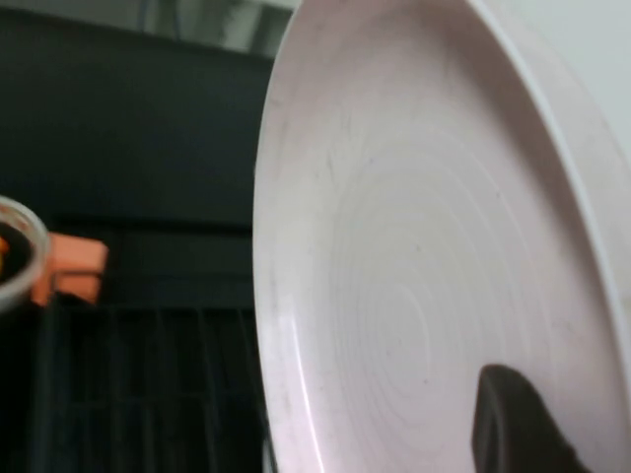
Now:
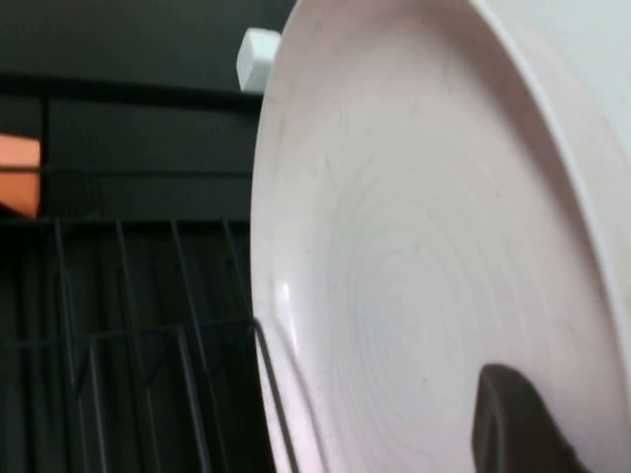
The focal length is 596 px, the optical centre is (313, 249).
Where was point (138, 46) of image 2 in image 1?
[177, 162]
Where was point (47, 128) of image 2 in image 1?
[105, 231]
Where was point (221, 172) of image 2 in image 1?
[238, 269]
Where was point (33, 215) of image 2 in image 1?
[94, 303]
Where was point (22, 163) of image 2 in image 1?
[88, 264]
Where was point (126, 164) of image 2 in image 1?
[164, 260]
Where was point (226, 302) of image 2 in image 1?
[236, 377]
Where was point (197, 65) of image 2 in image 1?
[224, 178]
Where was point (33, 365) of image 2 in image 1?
[87, 422]
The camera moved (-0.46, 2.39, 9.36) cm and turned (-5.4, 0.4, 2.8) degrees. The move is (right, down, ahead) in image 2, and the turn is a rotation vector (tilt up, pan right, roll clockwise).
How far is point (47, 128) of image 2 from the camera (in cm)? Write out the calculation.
Same point in image 1: (105, 231)
Lens distortion: small
Without the rotation = (105, 231) rotated by (5.4, -0.4, -2.8) degrees = (97, 185)
Disparity in y = 185 - 128 = 57 px
Pixels from centre = 185 - 249 = -64 px
Depth = (focal length * move down - pixels from centre * move ahead) / disparity = (596 * 2.39 - (-64) * 9.36) / 57 = (1424.44 - (-599.04)) / 57 = 2023.48 / 57 = 35.5 cm
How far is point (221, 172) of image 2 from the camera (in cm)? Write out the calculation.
Same point in image 1: (238, 269)
Lens distortion: small
Without the rotation = (238, 269) rotated by (5.4, -0.4, -2.8) degrees = (233, 217)
Disparity in y = 217 - 172 = 45 px
Pixels from centre = 217 - 249 = -32 px
Depth = (focal length * move down - pixels from centre * move ahead) / disparity = (596 * 2.39 - (-32) * 9.36) / 45 = (1424.44 - (-299.52)) / 45 = 1723.96 / 45 = 38.3 cm
